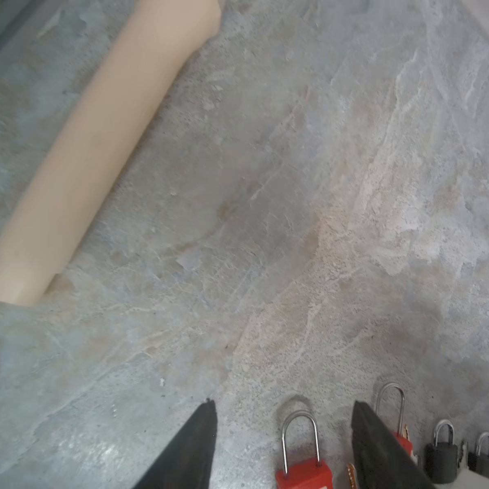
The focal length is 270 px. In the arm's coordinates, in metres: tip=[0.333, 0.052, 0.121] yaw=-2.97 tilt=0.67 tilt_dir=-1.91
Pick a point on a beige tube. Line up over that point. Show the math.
Beige tube: pixel (168, 27)
Where the gripper would land: (224, 351)
Offset right in the picture ≈ -0.044 m
Offset up in the picture ≈ 0.188 m
Picture right, in the arm's axes = (cos(yaw), sin(yaw)) = (cos(-2.97), sin(-2.97)) = (-0.985, -0.171)
Picture up, in the arm's axes = (-sin(yaw), cos(yaw)) = (0.171, -0.985)
Move = offset right * picture right + offset up * picture up = -0.044 * (-0.985, -0.171) + 0.188 * (0.171, -0.985) = (0.075, -0.178) m
New position = tip + move = (0.333, 0.052) + (0.075, -0.178) = (0.408, -0.126) m
Distance to move = sqrt(0.075^2 + (-0.178)^2) = 0.193 m
Lined up before moving (within 0.02 m)? 0.193 >= 0.02, so no
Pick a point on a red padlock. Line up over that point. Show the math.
Red padlock: pixel (309, 474)
Where the gripper would land: (224, 351)
Offset right in the picture ≈ 0.062 m
Offset up in the picture ≈ -0.086 m
Picture right, in the arm's axes = (cos(yaw), sin(yaw)) = (cos(-2.97), sin(-2.97)) = (-0.985, -0.171)
Picture up, in the arm's axes = (-sin(yaw), cos(yaw)) = (0.171, -0.985)
Move = offset right * picture right + offset up * picture up = 0.062 * (-0.985, -0.171) + (-0.086) * (0.171, -0.985) = (-0.076, 0.074) m
New position = tip + move = (0.333, 0.052) + (-0.076, 0.074) = (0.257, 0.126) m
Distance to move = sqrt((-0.076)^2 + 0.074^2) = 0.106 m
Lined up before moving (within 0.02 m)? 0.106 >= 0.02, so no
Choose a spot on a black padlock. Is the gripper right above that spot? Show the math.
Black padlock: pixel (442, 457)
Where the gripper would land: (224, 351)
Offset right in the picture ≈ 0.198 m
Offset up in the picture ≈ -0.102 m
Picture right, in the arm's axes = (cos(yaw), sin(yaw)) = (cos(-2.97), sin(-2.97)) = (-0.985, -0.171)
Picture up, in the arm's axes = (-sin(yaw), cos(yaw)) = (0.171, -0.985)
Move = offset right * picture right + offset up * picture up = 0.198 * (-0.985, -0.171) + (-0.102) * (0.171, -0.985) = (-0.212, 0.067) m
New position = tip + move = (0.333, 0.052) + (-0.212, 0.067) = (0.121, 0.119) m
Distance to move = sqrt((-0.212)^2 + 0.067^2) = 0.222 m
Lined up (within 0.02 m)? 0.222 >= 0.02, so no
